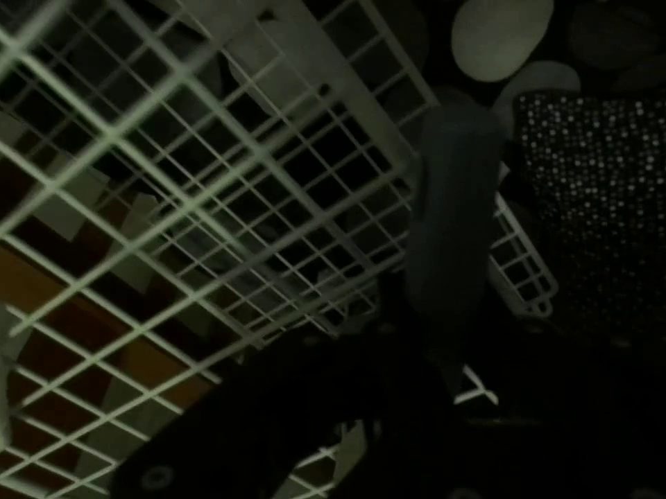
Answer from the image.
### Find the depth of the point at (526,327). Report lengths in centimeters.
I'd estimate 13.1 centimeters.

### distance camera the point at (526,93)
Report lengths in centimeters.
Roughly 45.4 centimeters.

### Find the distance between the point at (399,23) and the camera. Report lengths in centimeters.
Around 42.2 centimeters.

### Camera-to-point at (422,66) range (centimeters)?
44.4 centimeters, roughly.

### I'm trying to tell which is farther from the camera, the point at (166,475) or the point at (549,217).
The point at (549,217), I'd say.

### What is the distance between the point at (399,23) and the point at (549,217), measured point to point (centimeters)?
The distance is about 22.8 centimeters.

